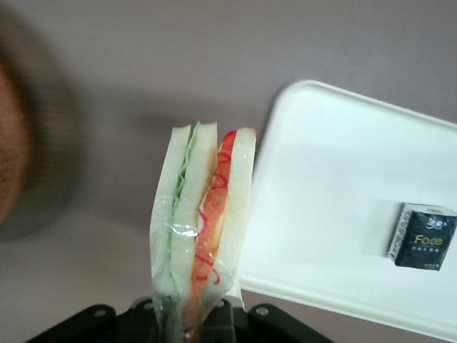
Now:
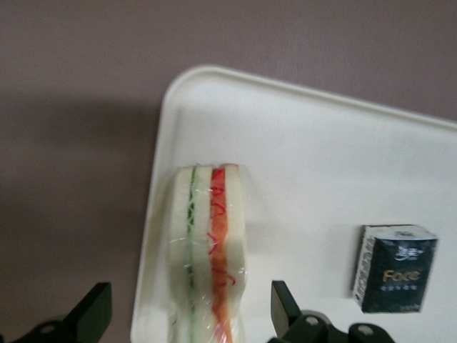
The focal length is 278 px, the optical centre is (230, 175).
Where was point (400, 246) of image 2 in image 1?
[430, 218]
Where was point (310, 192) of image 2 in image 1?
[366, 174]
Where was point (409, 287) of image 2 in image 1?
[433, 250]
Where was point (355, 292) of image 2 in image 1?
[390, 252]
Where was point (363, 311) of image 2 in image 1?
[396, 264]
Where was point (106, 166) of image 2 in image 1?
hidden
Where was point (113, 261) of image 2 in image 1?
hidden
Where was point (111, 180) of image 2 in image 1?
hidden
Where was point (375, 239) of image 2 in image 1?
[412, 212]
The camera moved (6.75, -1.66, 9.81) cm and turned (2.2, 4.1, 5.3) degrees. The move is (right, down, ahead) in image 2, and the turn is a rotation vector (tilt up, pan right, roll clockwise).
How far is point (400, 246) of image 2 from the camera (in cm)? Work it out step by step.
In image 1: (430, 218)
Lens distortion: small
Without the rotation = (430, 218) rotated by (-2.2, -4.1, -5.3) degrees = (406, 210)
Disparity in y = 210 − 246 = -36 px
Pixels from centre = 210 − 175 = 35 px
Depth = (focal length × move down − pixels from centre × move ahead) ÷ disparity = (278 × (-1.66) − 35 × 9.81) ÷ (-36) = (-461.48 − 343.35) ÷ (-36) = -804.83 ÷ (-36) = 22.4 cm
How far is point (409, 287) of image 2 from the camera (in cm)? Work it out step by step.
In image 1: (433, 250)
Lens distortion: small
Without the rotation = (433, 250) rotated by (-2.2, -4.1, -5.3) degrees = (412, 240)
Disparity in y = 240 − 287 = -47 px
Pixels from centre = 240 − 175 = 65 px
Depth = (focal length × move down − pixels from centre × move ahead) ÷ disparity = (278 × (-1.66) − 65 × 9.81) ÷ (-47) = (-461.48 − 637.65) ÷ (-47) = -1099.13 ÷ (-47) = 23.4 cm
